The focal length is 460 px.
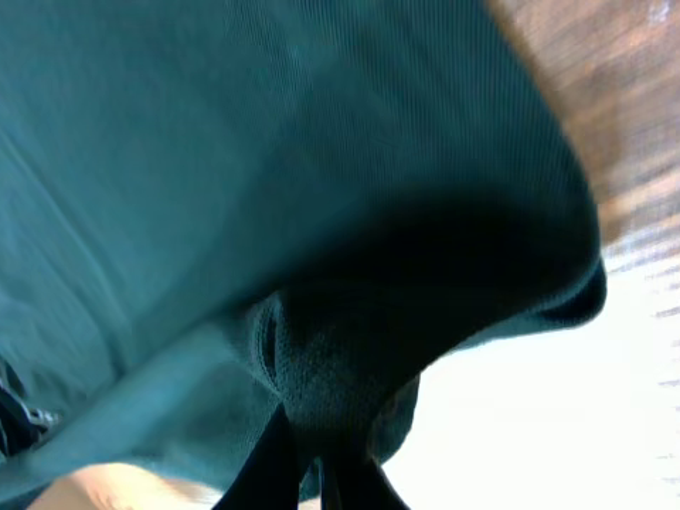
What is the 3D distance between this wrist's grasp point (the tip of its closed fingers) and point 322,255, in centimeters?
6.7

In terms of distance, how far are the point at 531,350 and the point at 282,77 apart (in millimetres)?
103

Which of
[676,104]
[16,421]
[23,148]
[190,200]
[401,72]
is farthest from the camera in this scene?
[16,421]

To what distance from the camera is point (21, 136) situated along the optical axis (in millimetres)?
210

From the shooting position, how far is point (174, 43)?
0.441ft

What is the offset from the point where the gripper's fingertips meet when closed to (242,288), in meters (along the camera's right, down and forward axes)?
(-0.034, -0.021, 0.094)

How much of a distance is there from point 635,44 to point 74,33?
0.165 m

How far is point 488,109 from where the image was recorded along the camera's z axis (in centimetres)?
10.2

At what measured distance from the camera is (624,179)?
0.318ft

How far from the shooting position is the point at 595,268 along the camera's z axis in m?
0.109

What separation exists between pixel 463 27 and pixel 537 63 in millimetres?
16

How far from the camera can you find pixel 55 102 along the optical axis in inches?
7.15

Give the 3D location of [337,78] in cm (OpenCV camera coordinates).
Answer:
(-0.1, -4.4, 11.5)

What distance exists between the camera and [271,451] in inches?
2.72

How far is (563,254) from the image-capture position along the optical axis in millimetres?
110

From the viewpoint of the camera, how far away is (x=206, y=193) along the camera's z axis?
0.553ft

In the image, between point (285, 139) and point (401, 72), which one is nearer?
point (401, 72)

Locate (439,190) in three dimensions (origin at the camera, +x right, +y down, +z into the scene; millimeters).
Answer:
(25, -16, 118)

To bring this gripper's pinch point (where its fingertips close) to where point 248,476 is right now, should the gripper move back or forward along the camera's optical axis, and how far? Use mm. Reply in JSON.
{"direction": "back", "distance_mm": 33}

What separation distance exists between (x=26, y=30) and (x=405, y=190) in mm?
158

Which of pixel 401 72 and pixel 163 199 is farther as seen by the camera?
pixel 163 199

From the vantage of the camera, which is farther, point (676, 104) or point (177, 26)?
point (177, 26)

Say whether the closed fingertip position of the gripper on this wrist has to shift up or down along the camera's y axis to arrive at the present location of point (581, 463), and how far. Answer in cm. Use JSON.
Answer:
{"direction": "down", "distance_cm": 3.1}

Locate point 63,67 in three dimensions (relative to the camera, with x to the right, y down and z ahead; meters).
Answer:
(-0.105, -0.072, 0.166)

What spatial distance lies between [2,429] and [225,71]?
0.592 metres

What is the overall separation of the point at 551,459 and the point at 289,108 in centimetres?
13.8

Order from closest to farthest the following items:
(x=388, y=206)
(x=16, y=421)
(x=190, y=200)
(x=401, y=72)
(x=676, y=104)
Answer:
(x=676, y=104) → (x=401, y=72) → (x=388, y=206) → (x=190, y=200) → (x=16, y=421)
